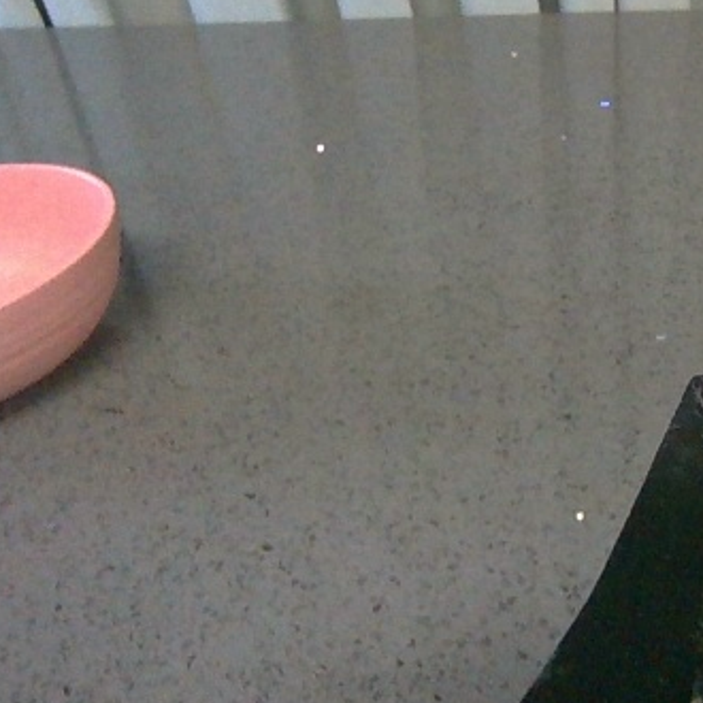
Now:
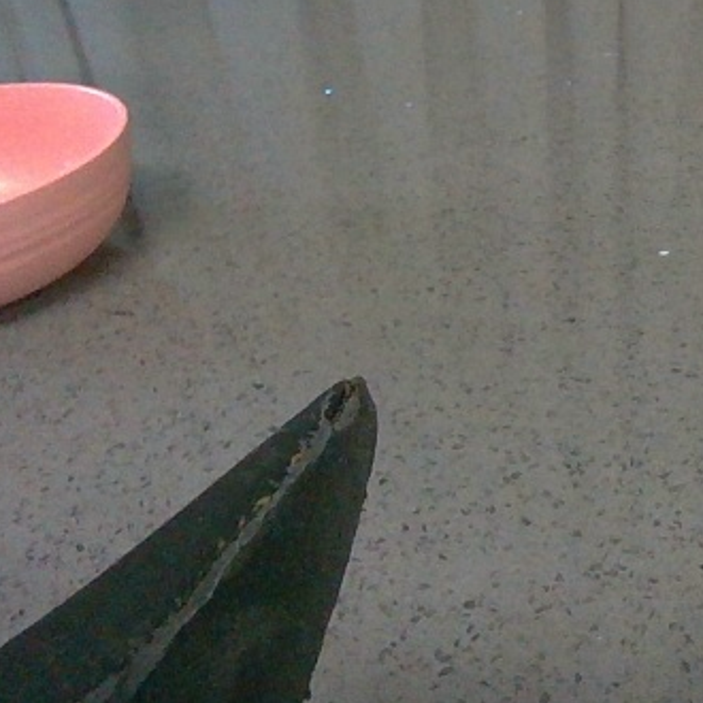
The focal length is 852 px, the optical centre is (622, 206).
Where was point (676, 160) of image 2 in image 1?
[672, 228]
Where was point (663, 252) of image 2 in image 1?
[660, 336]
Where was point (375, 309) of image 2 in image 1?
[369, 405]
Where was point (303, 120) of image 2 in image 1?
[295, 180]
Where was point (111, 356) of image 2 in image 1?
[101, 462]
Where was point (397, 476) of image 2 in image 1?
[391, 601]
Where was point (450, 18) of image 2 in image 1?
[444, 59]
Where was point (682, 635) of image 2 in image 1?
out of view
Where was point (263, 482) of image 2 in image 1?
on the gripper
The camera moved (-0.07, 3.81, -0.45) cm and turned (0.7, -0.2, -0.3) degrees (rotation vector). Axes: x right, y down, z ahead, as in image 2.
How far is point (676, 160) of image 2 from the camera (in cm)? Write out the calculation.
Same point in image 1: (672, 228)
Lens distortion: small
Without the rotation = (672, 228) rotated by (-0.7, 0.2, 0.3) degrees = (675, 239)
Shift in y = 239 - 160 = 79 px
Pixels from centre = 239 - 206 = 33 px
Depth = (focal length × move down - pixels from centre × move ahead) / shift = (852 × 3.81 - 33 × (-0.45)) / 79 = (3246.12 - (-14.85)) / 79 = 3260.97 / 79 = 41.3 cm
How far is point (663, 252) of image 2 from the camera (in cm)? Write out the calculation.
Same point in image 1: (660, 336)
Lens distortion: small
Without the rotation = (660, 336) rotated by (-0.7, 0.2, 0.3) degrees = (662, 347)
Shift in y = 347 - 252 = 95 px
Pixels from centre = 347 - 206 = 141 px
Depth = (focal length × move down - pixels from centre × move ahead) / shift = (852 × 3.81 - 141 × (-0.45)) / 95 = (3246.12 - (-63.45)) / 95 = 3309.57 / 95 = 34.8 cm
